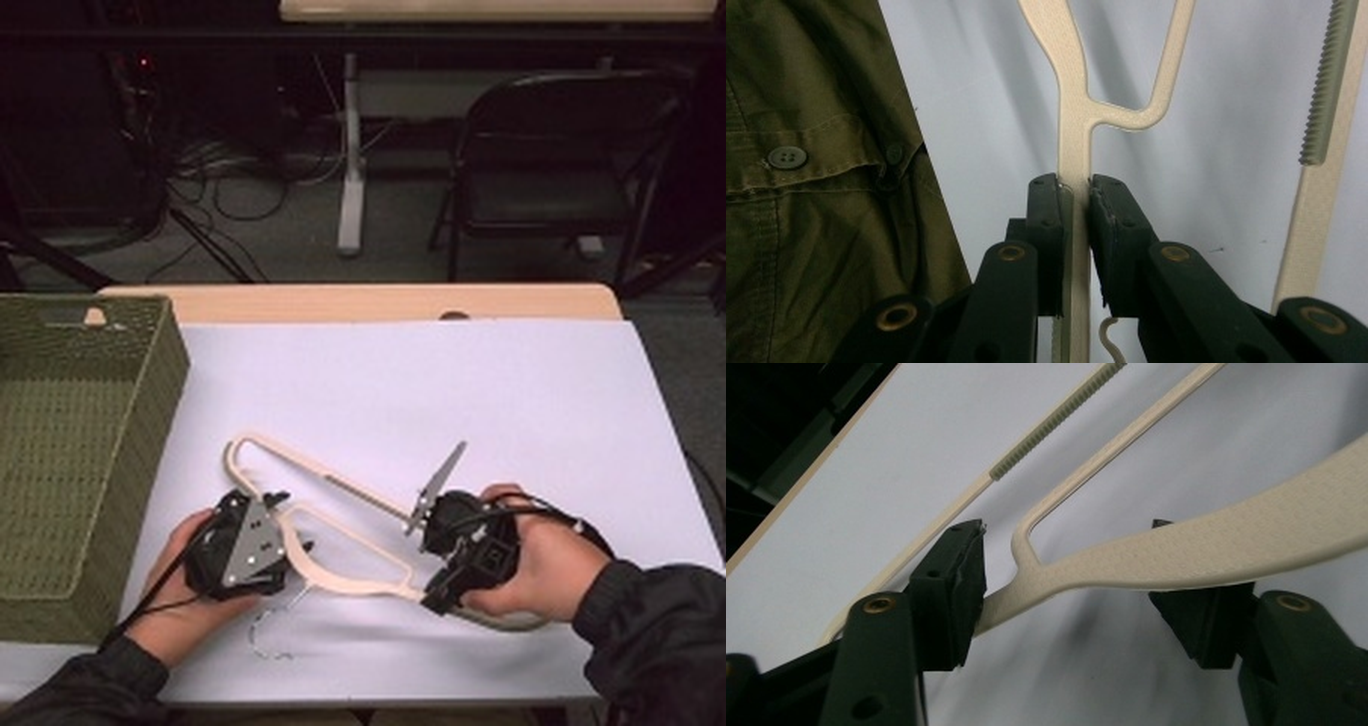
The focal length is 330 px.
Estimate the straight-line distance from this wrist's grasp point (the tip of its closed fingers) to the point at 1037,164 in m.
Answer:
0.054

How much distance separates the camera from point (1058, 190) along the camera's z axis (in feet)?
0.289

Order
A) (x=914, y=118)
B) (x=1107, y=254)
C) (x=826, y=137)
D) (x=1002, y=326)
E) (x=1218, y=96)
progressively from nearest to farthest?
1. (x=1002, y=326)
2. (x=1107, y=254)
3. (x=1218, y=96)
4. (x=826, y=137)
5. (x=914, y=118)

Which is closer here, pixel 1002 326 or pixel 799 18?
pixel 1002 326

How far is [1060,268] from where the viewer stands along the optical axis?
2.90 inches

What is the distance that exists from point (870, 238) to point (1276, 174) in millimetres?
208

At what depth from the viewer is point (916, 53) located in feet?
0.587

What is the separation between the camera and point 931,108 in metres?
0.176

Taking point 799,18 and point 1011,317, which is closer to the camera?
point 1011,317

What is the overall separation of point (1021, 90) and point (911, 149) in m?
0.083

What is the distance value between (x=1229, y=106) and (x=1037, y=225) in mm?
117

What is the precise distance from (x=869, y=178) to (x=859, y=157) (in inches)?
0.73

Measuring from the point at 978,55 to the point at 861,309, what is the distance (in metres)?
0.160

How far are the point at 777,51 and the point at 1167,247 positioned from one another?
0.711 ft

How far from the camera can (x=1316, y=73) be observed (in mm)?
137

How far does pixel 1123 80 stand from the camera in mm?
155

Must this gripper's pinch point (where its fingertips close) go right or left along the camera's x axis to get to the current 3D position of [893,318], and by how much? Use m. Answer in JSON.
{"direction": "left", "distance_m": 0.036}

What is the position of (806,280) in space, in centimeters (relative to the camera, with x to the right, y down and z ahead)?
(-12.2, 5.1, 16.7)

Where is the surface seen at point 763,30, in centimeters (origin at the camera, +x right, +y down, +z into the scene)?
(-15.3, -8.1, 17.7)

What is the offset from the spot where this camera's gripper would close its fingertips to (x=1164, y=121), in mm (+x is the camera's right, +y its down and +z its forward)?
(45, -34, 38)

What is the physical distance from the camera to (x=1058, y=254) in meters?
0.073

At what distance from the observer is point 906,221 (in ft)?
0.701

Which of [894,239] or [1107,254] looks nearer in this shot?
[1107,254]

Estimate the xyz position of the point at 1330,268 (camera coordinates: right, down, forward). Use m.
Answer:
(0.117, 0.036, 0.134)

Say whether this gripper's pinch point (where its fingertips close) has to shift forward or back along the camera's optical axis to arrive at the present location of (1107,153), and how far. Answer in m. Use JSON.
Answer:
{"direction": "forward", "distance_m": 0.043}

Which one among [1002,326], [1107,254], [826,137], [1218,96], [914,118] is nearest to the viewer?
[1002,326]

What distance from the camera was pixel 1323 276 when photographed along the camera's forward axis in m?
0.135
